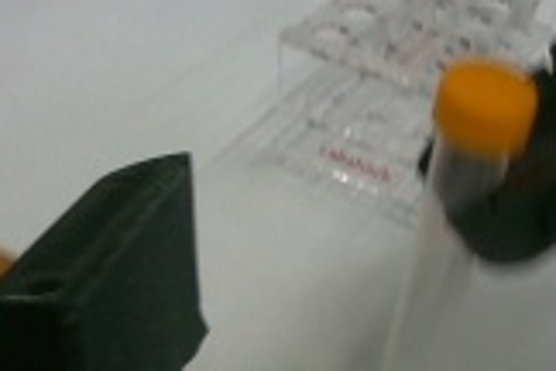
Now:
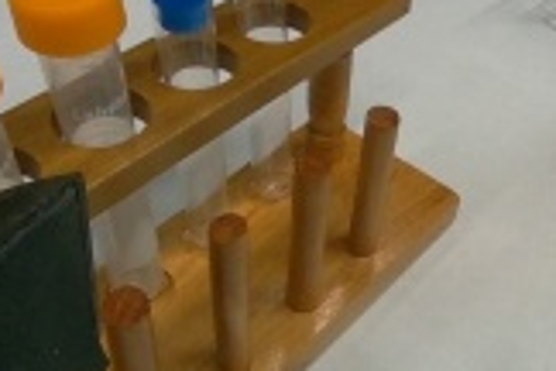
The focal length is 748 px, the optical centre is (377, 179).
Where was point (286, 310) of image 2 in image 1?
out of view
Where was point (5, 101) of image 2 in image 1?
out of view
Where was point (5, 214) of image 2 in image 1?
on the gripper
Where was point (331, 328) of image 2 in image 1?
out of view
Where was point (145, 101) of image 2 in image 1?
out of view
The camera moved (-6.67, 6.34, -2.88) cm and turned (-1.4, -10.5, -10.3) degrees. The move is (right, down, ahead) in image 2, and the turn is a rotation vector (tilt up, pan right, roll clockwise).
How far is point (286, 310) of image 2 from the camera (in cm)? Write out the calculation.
In image 1: out of view, so can't triangulate
Depth ~ 22.8 cm
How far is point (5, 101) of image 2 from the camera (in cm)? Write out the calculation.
In image 1: out of view, so can't triangulate
Depth ~ 30.5 cm
